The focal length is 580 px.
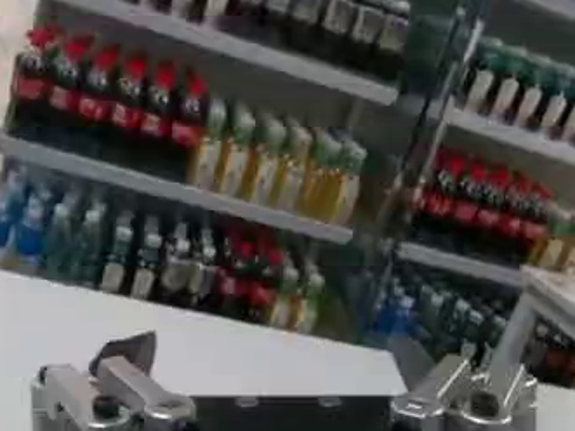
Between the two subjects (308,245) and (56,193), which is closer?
(56,193)

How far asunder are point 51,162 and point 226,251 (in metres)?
0.469

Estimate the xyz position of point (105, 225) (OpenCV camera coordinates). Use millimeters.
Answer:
(-439, 23, 1348)

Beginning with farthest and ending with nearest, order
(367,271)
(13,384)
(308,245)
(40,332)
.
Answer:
(308,245) > (367,271) > (40,332) > (13,384)

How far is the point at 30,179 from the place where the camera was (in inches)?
56.45

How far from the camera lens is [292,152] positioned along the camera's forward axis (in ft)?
4.579

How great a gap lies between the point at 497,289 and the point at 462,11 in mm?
895

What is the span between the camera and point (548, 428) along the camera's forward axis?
64.7cm

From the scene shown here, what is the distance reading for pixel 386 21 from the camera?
1384 mm

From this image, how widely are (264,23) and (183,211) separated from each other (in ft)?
1.791

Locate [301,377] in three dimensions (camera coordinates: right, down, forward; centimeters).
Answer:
(1.2, 15.9, 56.9)

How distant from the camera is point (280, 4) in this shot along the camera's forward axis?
1.307 meters

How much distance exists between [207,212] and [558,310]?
877 mm

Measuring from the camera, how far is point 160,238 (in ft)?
4.584

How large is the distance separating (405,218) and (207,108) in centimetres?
52.7

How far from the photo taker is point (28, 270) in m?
1.298

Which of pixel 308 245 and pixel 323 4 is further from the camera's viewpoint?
pixel 308 245

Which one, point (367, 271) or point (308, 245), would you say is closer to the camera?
point (367, 271)

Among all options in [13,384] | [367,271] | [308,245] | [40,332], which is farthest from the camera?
[308,245]

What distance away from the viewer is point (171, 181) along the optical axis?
1316 millimetres

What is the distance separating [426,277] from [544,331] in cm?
35.7

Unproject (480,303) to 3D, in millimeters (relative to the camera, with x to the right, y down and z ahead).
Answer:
(553, 252, 1708)

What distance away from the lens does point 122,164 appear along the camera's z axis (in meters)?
1.281
